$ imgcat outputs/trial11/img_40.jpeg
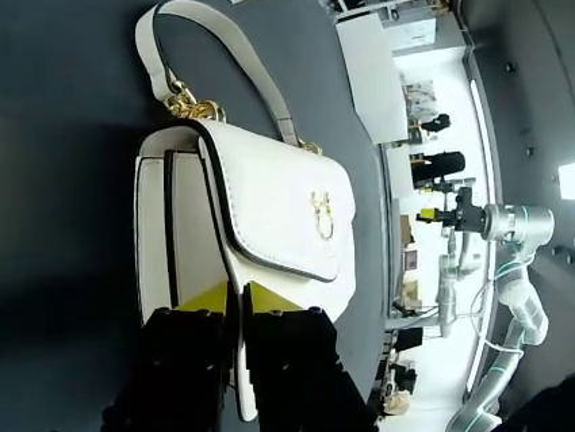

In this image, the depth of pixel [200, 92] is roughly 171 mm.
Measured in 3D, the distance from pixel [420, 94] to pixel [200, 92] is 5993 mm.
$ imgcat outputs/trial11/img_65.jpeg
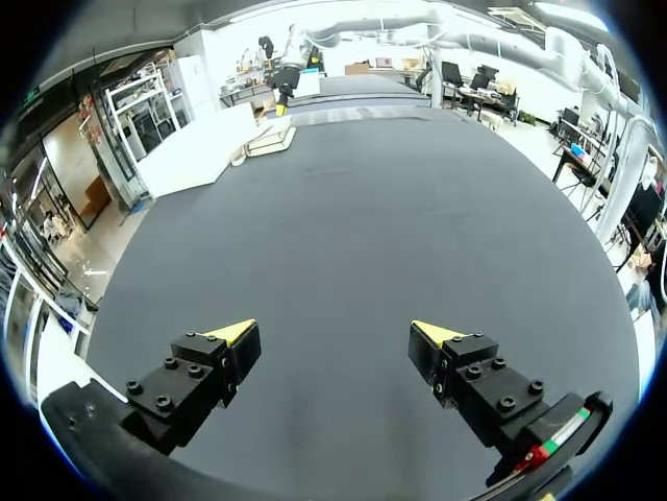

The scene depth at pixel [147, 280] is 337 mm.
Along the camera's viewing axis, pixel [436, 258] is 303 mm out.
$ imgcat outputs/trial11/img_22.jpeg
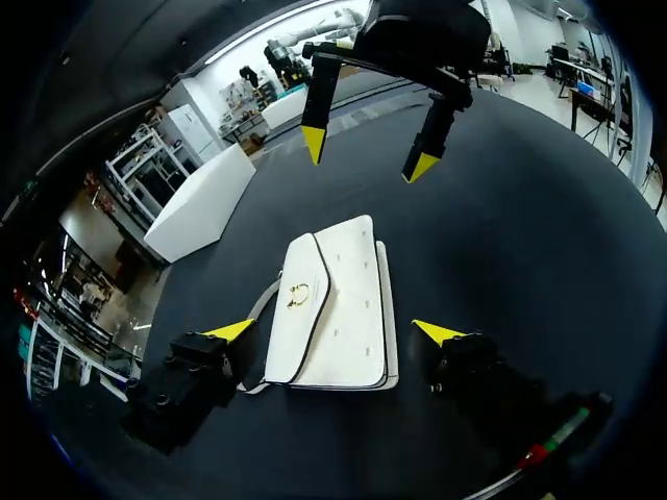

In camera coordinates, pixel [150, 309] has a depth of 2253 mm.
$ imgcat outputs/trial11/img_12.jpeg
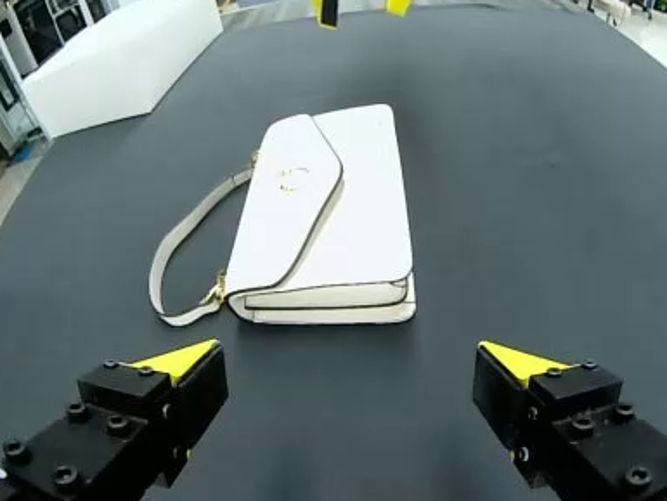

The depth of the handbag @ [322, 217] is 271 mm.
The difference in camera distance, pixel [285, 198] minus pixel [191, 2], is -314 mm.
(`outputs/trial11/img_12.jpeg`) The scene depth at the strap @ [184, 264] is 335 mm.
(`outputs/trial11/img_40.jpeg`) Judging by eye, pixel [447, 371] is 4255 mm from the camera.
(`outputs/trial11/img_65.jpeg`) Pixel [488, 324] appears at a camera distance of 222 mm.
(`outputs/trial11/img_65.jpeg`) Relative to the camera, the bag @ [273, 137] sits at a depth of 621 mm.
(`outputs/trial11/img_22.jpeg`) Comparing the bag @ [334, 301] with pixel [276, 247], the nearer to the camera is the bag @ [334, 301].
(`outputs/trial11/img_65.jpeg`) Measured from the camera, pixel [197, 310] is 287 mm away.
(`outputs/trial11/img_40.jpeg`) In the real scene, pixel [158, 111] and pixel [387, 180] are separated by 1567 mm, point to point.
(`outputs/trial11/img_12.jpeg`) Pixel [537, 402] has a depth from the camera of 70 mm.
